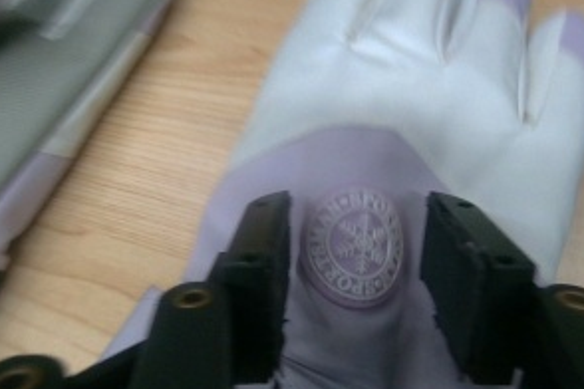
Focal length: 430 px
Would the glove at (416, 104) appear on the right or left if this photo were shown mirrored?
Left.
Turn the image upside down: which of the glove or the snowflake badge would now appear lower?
The glove.
